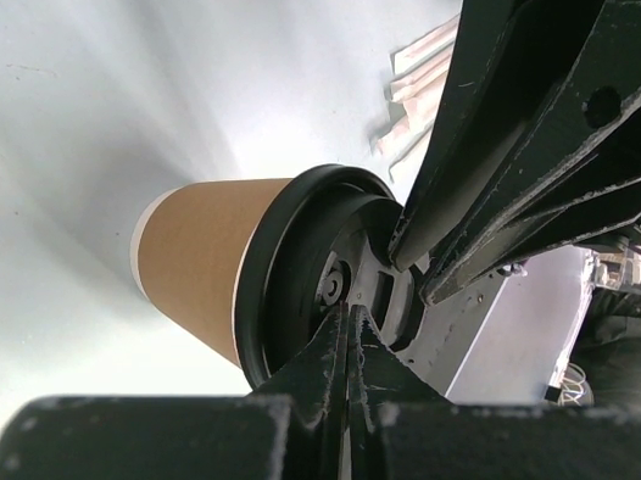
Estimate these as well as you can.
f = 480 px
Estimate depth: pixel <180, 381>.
23.7 centimeters
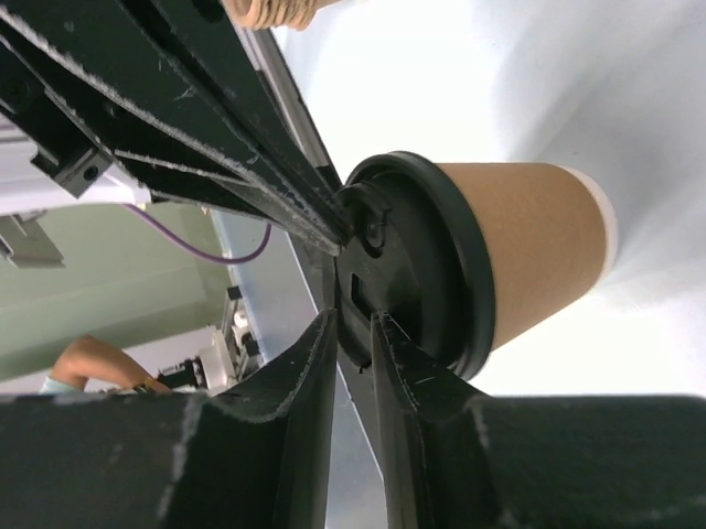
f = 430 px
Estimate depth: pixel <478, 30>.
21.4 centimeters
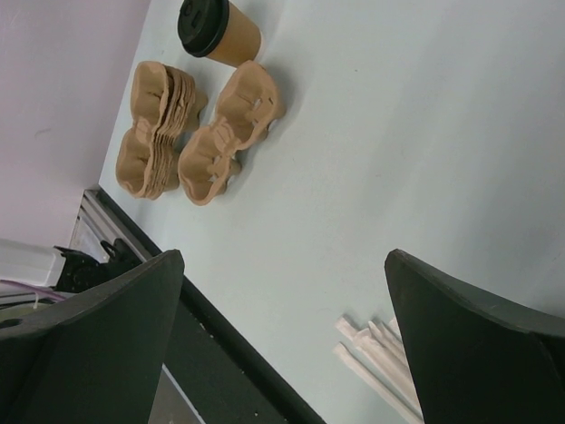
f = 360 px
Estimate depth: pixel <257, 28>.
50.6 centimeters
